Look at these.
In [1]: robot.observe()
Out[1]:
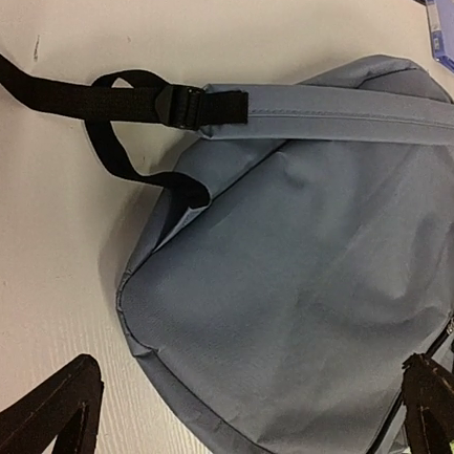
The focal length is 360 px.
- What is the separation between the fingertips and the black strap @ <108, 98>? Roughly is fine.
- ~23 cm
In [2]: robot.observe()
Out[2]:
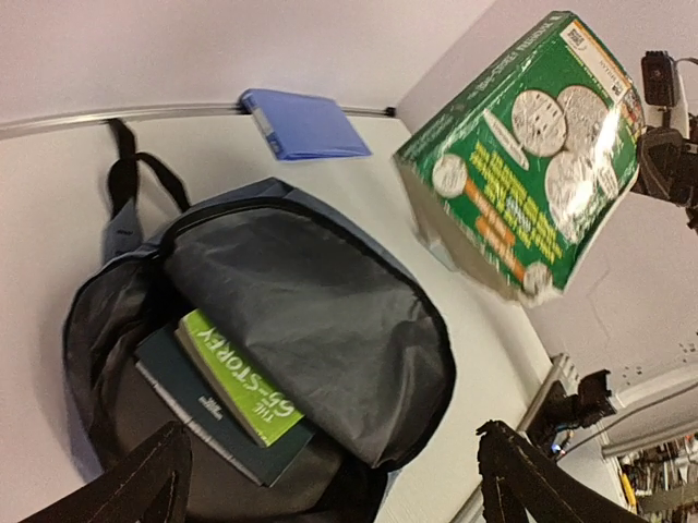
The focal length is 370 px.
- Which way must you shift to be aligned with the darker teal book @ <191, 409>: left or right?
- left
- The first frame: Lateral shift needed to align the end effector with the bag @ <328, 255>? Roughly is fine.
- 6 cm right
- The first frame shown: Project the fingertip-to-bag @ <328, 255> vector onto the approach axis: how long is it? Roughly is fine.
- ~18 cm
